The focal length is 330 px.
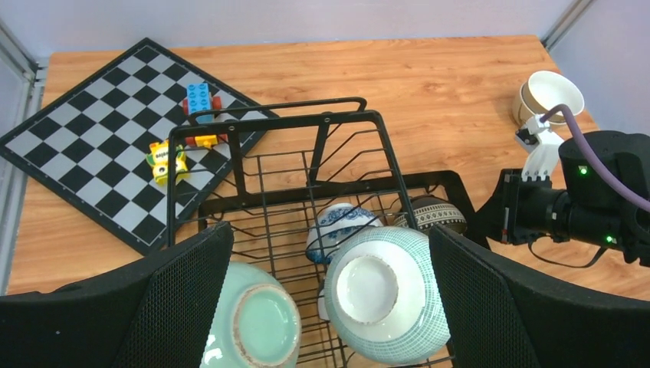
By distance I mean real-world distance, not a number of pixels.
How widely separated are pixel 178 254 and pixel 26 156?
0.583m

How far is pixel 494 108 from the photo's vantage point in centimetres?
71.8

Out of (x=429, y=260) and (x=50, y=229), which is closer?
(x=429, y=260)

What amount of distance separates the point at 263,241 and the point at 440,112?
44.7 centimetres

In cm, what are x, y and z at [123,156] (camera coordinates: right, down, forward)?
(-33.1, -4.9, 52.3)

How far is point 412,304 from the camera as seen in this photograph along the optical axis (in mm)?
223

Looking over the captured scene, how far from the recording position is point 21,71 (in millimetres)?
606

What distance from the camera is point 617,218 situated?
331 mm

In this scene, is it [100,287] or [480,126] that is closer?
[100,287]

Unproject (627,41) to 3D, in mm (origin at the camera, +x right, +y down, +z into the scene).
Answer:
(643, -317, 710)

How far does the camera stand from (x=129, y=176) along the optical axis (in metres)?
0.510

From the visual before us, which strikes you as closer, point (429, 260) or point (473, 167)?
point (429, 260)

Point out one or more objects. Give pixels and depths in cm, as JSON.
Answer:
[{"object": "mint green bowl", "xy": [257, 323], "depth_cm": 20.9}, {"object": "blue-white bowl", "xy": [338, 227], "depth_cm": 41.7}, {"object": "dark patterned bowl", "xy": [434, 214], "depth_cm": 46.3}, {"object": "teal grid", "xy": [386, 294], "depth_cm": 22.0}]

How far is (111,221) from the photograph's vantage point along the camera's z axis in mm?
476

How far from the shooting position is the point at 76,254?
0.468 metres

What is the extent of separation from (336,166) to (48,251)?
0.451m

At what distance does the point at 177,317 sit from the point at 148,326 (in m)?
0.016

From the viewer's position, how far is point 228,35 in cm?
67.2
